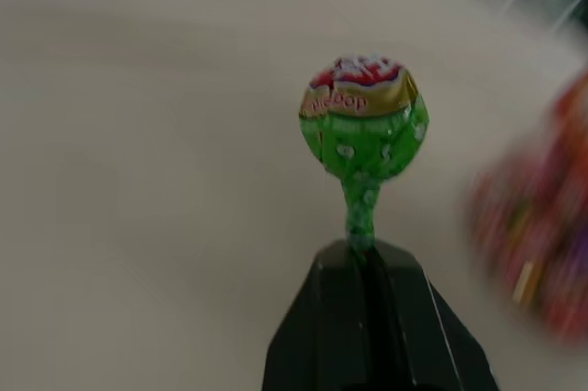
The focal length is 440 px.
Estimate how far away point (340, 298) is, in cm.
6.9
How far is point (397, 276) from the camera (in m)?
0.08
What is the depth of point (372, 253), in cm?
9.2
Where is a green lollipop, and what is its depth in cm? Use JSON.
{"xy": [361, 125], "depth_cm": 9.5}
